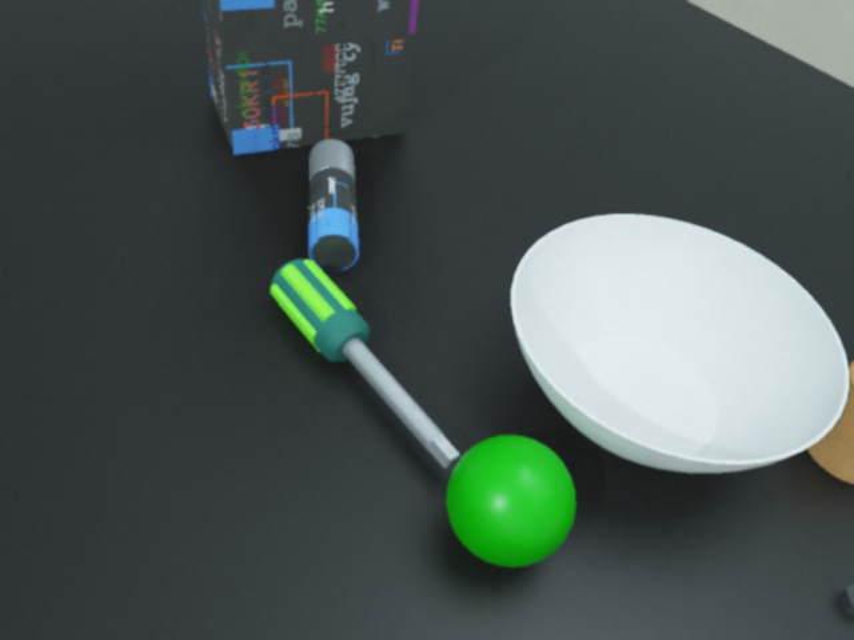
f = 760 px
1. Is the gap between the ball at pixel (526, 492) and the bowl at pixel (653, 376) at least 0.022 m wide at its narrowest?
No
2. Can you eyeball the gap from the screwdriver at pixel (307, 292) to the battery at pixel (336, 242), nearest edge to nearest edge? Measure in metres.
0.010 m
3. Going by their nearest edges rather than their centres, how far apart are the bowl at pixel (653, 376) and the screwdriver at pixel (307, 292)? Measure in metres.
0.035 m
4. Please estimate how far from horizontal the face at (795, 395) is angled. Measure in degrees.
57°
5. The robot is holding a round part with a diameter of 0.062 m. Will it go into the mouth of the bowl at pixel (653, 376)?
Yes
